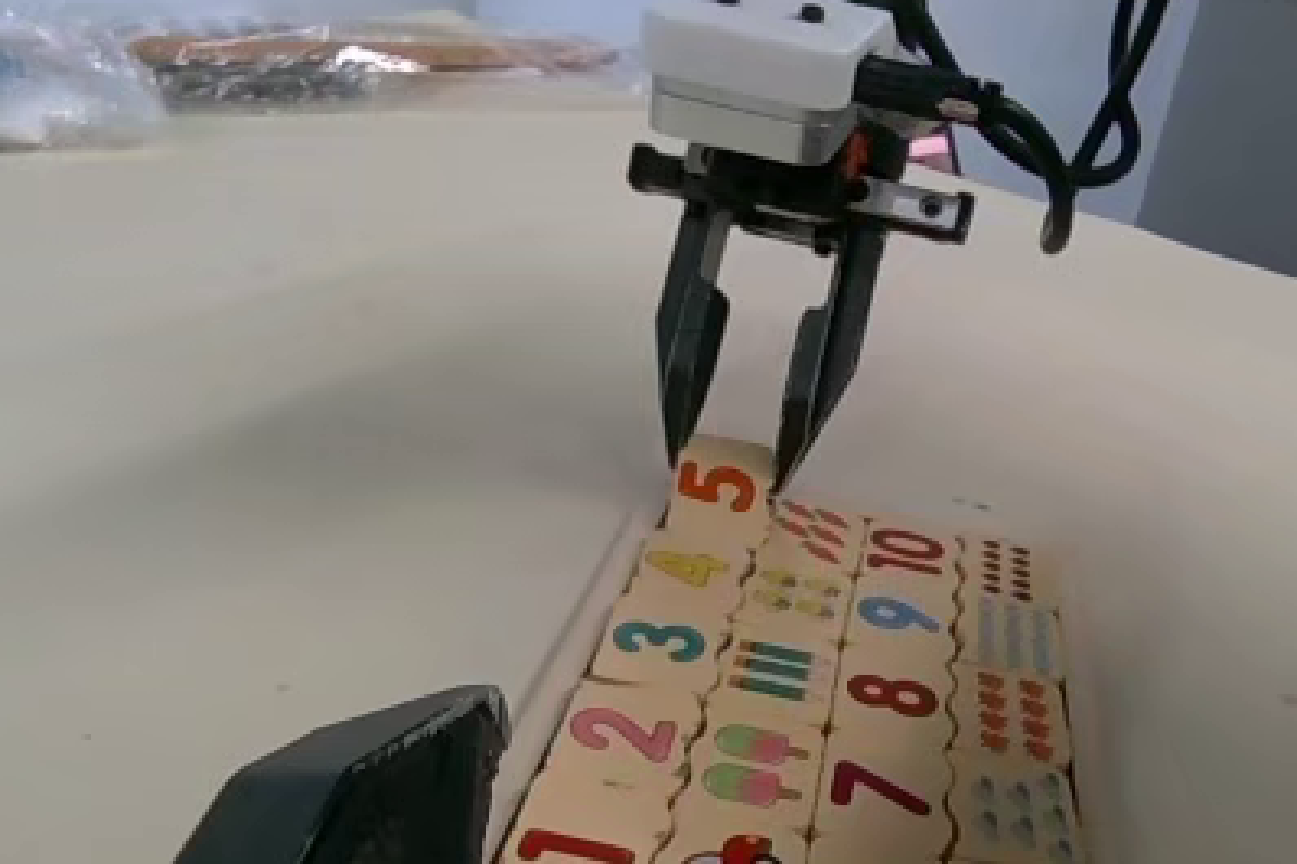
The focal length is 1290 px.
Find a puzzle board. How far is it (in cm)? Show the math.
Position in the image: (796, 784)
Opposite edges: (536, 690), (1091, 808)
Span in pixels = sqrt((1091 - 536)^2 + (808 - 690)^2) = 567 px
Real span ≈ 12.4 cm
Distance = focal length * real span / span in pixels = 1290 * 12.4 / 567 = 28.2 cm
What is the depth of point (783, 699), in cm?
29.3
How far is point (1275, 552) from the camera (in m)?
0.42
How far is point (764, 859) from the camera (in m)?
0.24
